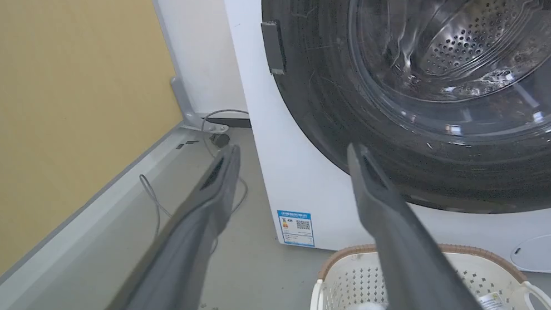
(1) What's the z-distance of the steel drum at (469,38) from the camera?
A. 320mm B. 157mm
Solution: A
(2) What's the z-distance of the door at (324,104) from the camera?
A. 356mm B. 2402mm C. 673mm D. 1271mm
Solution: A
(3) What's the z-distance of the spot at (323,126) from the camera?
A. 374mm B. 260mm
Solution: A
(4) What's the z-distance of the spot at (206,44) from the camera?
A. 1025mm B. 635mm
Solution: A
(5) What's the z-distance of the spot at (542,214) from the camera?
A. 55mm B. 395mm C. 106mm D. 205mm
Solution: B
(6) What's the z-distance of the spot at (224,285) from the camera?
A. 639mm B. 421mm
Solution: A
